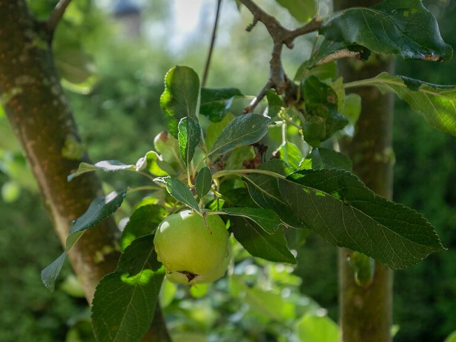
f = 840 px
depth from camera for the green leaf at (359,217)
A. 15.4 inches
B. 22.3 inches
B
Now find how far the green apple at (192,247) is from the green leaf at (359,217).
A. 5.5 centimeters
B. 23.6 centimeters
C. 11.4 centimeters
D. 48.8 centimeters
C
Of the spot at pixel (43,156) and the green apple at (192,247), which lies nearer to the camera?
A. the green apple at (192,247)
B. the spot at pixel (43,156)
A
